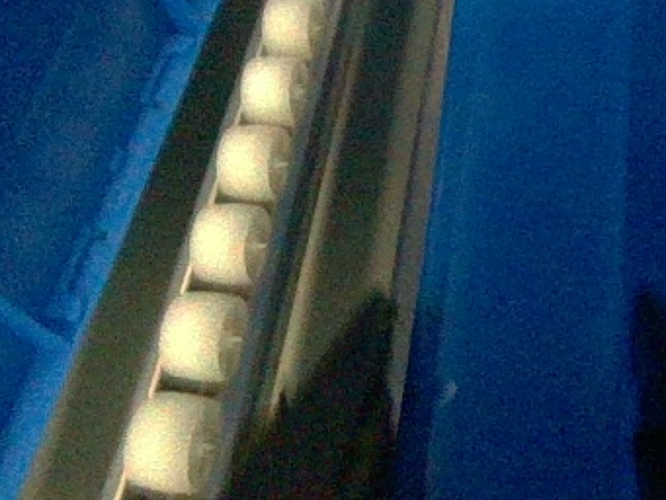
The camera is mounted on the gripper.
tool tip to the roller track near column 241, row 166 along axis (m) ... 0.191
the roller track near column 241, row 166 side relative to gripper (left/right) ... left
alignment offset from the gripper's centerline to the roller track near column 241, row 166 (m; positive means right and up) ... -0.088, -0.097
